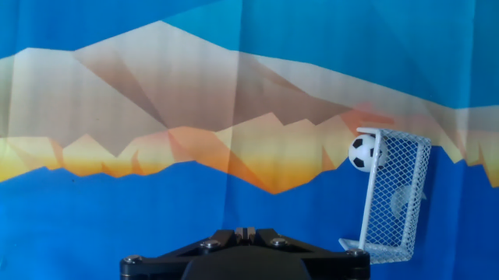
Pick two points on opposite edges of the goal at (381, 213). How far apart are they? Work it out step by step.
Physical size ≈ 12.1 cm
Endpoints: (373, 263), (395, 130)
Size in the image = √((395 − 373)² + (263 − 130)²) = 135 px
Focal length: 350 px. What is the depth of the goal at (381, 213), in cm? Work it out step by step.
Distance from the camera = focal length × physical size ÷ size in the image = 350 × 12.1 ÷ 135 = 31.4 cm
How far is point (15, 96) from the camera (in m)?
0.333
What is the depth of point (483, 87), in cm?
33.8
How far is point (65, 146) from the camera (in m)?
0.334
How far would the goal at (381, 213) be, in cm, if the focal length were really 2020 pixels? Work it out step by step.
Distance from the camera = focal length × physical size ÷ size in the image = 2020 × 12.1 ÷ 135 = 181.1 cm
